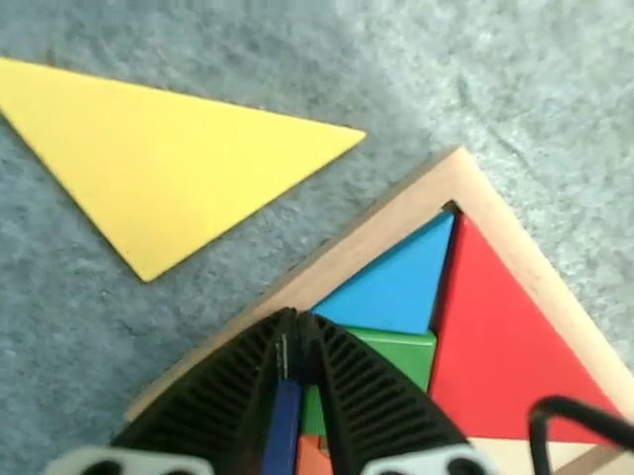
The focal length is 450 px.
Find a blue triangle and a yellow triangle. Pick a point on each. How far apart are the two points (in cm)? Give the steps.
Blue triangle: pixel (390, 296), depth ~ 12.0 cm
Yellow triangle: pixel (165, 168), depth ~ 10.8 cm
Offset across the image ~ 6.5 cm
Depth offset = 12.0 - 10.8 = 1.2 cm
Distance = sqrt(offset across the image**2 + depth offset**2) = sqrt(6.5**2 + 1.2**2) = 6.6 cm
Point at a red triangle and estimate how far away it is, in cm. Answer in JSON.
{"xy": [502, 358], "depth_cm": 12.6}
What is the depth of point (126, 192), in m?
0.11
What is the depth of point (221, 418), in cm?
8.2
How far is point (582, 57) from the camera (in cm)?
11.1
